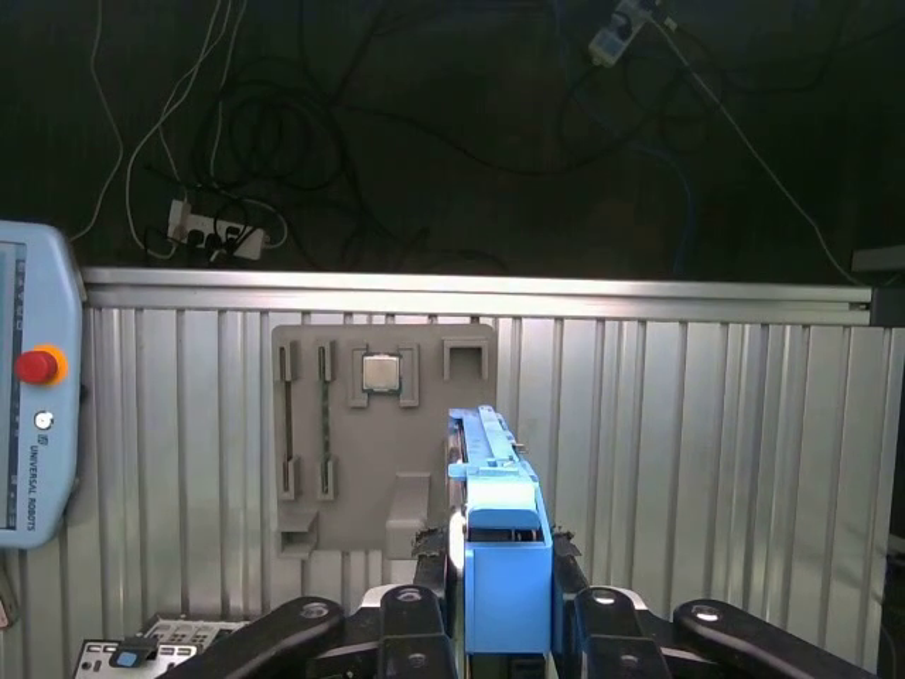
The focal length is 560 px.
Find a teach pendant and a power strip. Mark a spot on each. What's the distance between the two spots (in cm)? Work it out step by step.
Teach pendant: pixel (28, 398), depth ≈ 49.1 cm
Power strip: pixel (214, 228), depth ≈ 131.4 cm
Gap across the image ≈ 37.4 cm
Depth gap = 131.4 − 49.1 = 82.3 cm
Total distance = √(gap across the image² + depth gap²) = √(37.4² + 82.3²) = 90.4 cm
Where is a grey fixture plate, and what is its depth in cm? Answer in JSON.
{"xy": [383, 440], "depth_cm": 52.7}
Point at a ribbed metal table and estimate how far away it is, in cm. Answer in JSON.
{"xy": [679, 426], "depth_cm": 53.8}
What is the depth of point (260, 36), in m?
1.300
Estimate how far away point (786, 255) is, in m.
1.359
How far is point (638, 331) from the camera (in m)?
0.530
